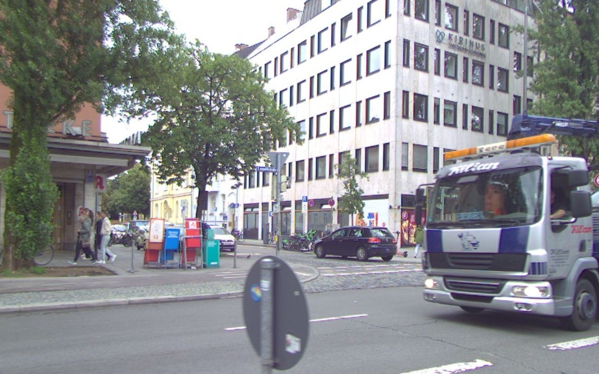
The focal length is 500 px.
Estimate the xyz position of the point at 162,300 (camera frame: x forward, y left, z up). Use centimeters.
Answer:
(938, 268, -214)

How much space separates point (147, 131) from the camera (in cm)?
2305

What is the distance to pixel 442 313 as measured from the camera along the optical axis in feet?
28.4

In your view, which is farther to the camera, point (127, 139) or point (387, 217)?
point (387, 217)

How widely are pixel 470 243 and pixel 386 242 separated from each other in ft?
42.0

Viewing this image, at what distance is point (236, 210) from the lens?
53091 millimetres

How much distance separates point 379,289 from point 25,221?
9.33m

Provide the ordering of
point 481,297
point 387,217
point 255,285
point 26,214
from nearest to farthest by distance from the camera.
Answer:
1. point 481,297
2. point 255,285
3. point 26,214
4. point 387,217

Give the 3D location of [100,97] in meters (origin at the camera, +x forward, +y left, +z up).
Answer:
(13.68, 5.63, 2.45)

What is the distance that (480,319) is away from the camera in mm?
8136

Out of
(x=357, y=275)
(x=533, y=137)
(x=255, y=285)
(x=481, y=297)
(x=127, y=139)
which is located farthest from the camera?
(x=127, y=139)

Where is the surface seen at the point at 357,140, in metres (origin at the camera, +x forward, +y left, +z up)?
(36.48, -4.03, 3.18)

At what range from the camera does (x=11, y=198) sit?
41.2 ft

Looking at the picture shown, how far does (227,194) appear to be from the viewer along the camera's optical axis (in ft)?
183

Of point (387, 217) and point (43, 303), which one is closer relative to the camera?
point (43, 303)

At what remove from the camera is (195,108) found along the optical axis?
24167 millimetres

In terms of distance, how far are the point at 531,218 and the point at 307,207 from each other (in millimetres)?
34518

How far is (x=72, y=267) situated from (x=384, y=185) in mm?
23330

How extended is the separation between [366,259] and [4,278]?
42.6ft

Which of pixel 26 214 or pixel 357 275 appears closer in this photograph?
pixel 26 214

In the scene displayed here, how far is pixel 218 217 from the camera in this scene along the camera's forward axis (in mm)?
57491

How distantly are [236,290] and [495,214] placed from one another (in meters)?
5.49

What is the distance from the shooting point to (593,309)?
8.13 meters
